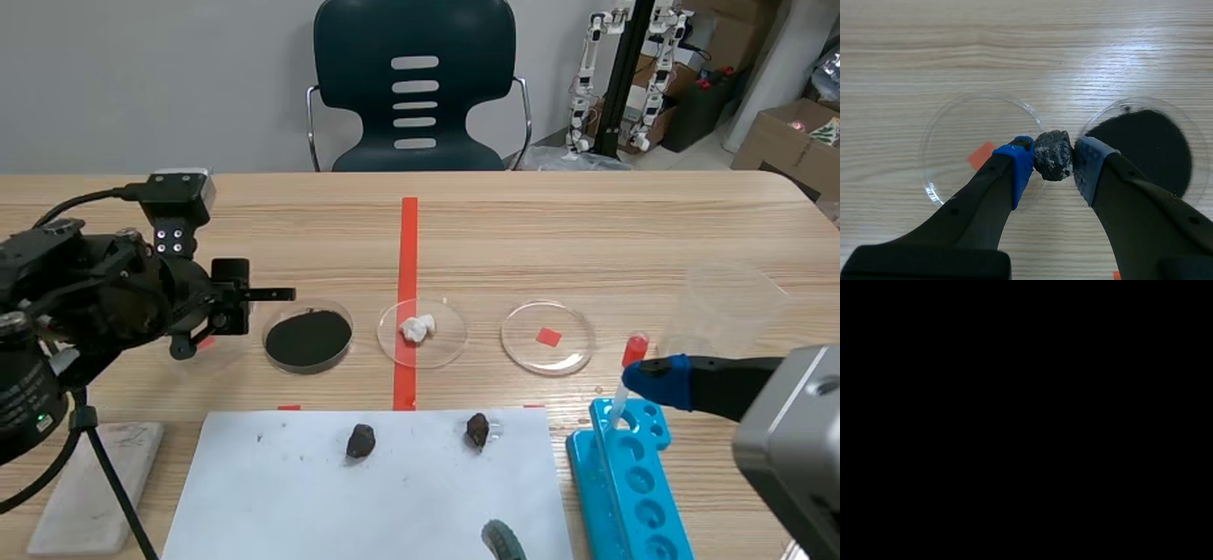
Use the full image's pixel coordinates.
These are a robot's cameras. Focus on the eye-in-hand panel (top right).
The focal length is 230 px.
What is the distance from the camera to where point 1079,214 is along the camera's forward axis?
167mm

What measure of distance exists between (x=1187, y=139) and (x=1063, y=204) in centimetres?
10.7

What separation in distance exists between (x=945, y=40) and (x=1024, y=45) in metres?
0.061

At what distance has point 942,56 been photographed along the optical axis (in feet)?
0.576

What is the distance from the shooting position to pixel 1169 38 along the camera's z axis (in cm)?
17.9

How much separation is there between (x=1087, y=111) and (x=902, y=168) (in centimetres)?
14.4

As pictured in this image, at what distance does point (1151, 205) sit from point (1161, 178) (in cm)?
10.5

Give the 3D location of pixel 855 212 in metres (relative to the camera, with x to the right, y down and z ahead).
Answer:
(-0.126, 0.050, 0.165)

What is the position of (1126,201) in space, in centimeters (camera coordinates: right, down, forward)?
(3.9, 2.3, 9.1)

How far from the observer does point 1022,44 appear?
0.177 m

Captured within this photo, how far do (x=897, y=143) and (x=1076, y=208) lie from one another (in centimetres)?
14.1

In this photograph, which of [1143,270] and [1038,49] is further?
[1038,49]

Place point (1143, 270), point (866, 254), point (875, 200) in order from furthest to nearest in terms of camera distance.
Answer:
point (875, 200) > point (1143, 270) > point (866, 254)

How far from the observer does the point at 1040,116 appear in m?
0.173

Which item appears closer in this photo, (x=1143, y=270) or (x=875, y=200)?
(x=1143, y=270)

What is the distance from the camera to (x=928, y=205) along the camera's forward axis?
167 millimetres

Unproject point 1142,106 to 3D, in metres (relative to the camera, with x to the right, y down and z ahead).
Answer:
(0.087, -0.028, 0.174)

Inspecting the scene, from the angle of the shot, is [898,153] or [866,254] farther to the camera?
[898,153]

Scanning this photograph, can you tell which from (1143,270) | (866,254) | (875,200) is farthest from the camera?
(875,200)

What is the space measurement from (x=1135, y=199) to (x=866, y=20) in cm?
22.3

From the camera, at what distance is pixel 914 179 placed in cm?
16.8

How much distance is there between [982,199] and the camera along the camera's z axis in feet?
0.267

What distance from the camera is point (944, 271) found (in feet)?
0.159
